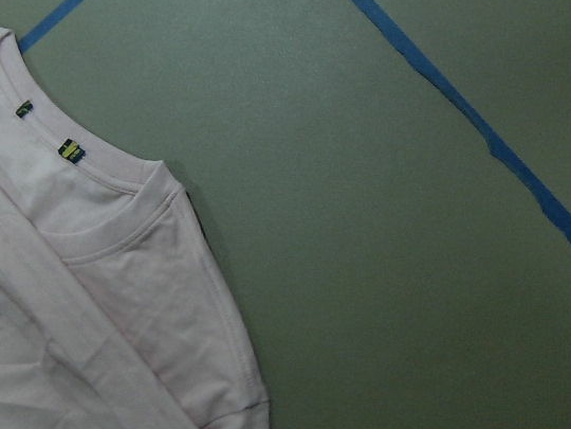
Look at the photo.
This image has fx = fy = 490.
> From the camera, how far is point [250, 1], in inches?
12.2 inches.
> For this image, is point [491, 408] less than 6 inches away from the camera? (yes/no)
No.
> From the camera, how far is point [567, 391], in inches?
10.1 inches.
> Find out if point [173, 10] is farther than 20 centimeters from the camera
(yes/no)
Yes.
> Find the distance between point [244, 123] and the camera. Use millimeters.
301 millimeters.
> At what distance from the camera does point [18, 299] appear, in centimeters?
31.0 centimeters.
